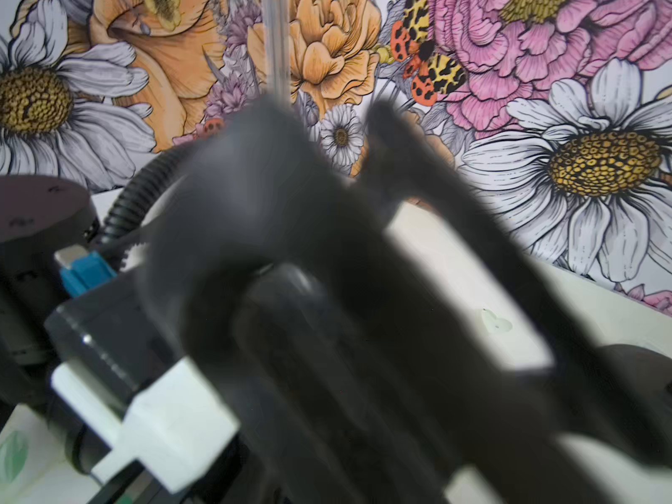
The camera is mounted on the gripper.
**Question:** What's the z-distance of the spot at x=558, y=281 from the camera, in centimetres? No need to be exact. Tell me briefly.
**Answer:** Roughly 37 centimeters from the viewpoint.

**Question:** What's the z-distance of the spot at x=497, y=154 from the camera, in centimetres? No need to be exact. Tell me briefly.
**Answer:** Roughly 44 centimeters from the viewpoint.

**Question:** What's the z-distance of the spot at x=83, y=51 from the camera, in centimetres? No need to be exact. Tell me briefly.
**Answer:** Roughly 43 centimeters from the viewpoint.

**Question:** What's the z-distance of the spot at x=116, y=123 from the camera, in centimetres? No need to be exact. Tell me briefly.
**Answer:** Roughly 49 centimeters from the viewpoint.

**Question:** What's the z-distance of the spot at x=602, y=295 from the camera, in centimetres? No need to be exact. Tell me briefly.
**Answer:** Roughly 35 centimeters from the viewpoint.

**Question:** What's the z-distance of the spot at x=665, y=203 from the camera, in centimetres? No need to be exact. Tell me briefly.
**Answer:** Roughly 34 centimeters from the viewpoint.

